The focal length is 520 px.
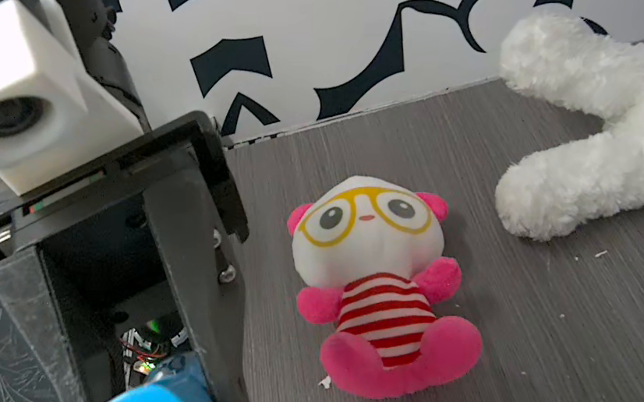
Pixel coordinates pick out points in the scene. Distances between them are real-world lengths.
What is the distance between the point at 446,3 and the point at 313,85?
0.18 metres

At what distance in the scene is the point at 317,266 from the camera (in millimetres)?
460

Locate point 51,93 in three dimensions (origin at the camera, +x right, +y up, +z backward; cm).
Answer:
(-6.5, 2.4, -11.5)

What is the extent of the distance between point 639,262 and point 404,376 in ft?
0.73

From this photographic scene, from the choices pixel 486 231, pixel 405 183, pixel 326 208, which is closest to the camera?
pixel 326 208

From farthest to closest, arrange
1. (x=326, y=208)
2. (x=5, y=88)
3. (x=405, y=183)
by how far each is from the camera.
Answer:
(x=405, y=183), (x=326, y=208), (x=5, y=88)

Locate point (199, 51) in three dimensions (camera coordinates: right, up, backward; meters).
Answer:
(-0.164, 0.185, -0.677)

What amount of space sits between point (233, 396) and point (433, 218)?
359 mm

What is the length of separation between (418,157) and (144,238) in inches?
18.39

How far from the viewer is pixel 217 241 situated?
170mm

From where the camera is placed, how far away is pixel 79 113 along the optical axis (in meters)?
0.13

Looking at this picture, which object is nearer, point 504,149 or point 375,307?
point 375,307

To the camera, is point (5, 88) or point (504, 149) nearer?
point (5, 88)

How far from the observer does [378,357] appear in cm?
40.7

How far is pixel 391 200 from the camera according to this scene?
473 mm

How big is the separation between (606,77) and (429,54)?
0.846 feet

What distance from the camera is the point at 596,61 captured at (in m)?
0.50

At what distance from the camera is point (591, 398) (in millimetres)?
433

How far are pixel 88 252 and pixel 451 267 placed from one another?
0.33 m

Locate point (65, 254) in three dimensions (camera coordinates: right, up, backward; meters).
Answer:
(-0.092, -0.018, -0.173)

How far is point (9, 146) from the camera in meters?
0.12

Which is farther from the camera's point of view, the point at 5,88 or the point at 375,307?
the point at 375,307

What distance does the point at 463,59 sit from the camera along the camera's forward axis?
29.10 inches
